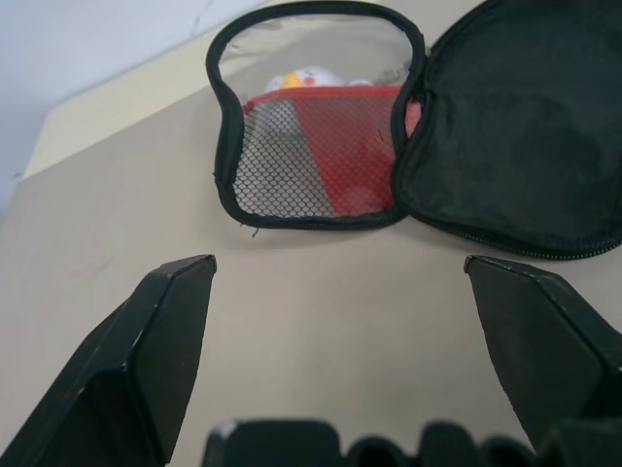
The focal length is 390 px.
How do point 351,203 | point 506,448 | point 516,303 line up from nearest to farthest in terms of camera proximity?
point 506,448
point 516,303
point 351,203

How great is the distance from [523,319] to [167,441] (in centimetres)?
7.2

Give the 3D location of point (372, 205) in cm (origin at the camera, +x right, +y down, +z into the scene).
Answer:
(3.6, -1.8, 22.5)

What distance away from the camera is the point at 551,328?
0.07 meters

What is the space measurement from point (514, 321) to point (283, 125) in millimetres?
201

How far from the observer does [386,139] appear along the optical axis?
238 millimetres

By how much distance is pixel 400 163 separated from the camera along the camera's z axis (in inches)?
8.64

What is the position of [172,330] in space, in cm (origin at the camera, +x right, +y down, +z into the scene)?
(-2.6, 1.8, 7.2)

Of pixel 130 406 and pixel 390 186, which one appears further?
pixel 390 186

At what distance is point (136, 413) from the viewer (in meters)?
0.06

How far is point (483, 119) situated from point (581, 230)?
0.09 meters

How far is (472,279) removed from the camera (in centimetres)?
10.3

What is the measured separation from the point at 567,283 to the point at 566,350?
0.02 meters

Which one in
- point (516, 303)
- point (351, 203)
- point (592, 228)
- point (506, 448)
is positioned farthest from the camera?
point (351, 203)

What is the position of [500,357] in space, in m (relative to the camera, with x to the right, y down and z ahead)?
(0.043, 0.027, 0.086)

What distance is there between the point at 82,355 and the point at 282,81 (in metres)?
0.24

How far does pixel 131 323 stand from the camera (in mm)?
64

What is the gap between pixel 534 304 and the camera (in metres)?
0.07

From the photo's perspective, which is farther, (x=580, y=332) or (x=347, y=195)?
(x=347, y=195)

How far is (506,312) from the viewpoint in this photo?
8.4 cm

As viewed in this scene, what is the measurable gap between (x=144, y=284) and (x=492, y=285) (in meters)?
0.08

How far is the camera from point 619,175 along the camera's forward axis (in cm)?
18.1

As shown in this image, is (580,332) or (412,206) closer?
(580,332)
